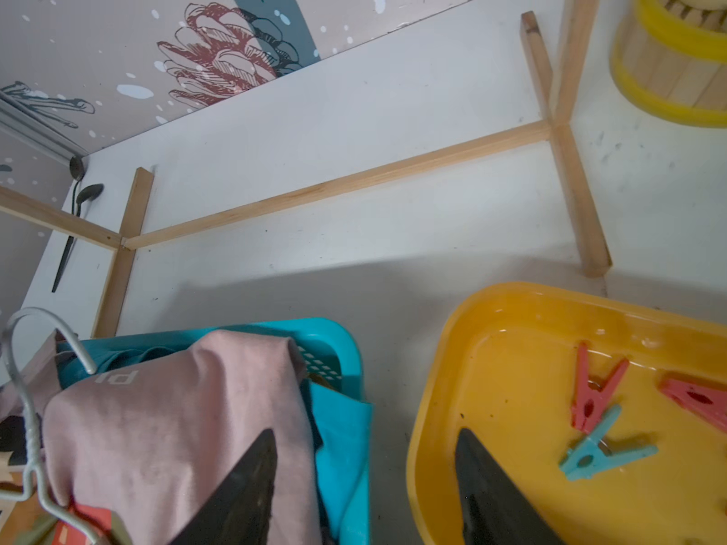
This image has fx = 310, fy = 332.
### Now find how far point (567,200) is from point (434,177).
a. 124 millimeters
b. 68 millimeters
a.

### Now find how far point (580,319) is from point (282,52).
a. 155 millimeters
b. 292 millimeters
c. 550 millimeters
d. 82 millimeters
c.

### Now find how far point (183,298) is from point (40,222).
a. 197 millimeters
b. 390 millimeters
a.

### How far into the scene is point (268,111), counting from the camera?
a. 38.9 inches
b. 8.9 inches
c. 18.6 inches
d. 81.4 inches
c.

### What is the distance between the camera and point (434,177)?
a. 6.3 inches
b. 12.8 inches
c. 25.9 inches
b.

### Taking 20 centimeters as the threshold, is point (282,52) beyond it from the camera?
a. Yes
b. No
a.

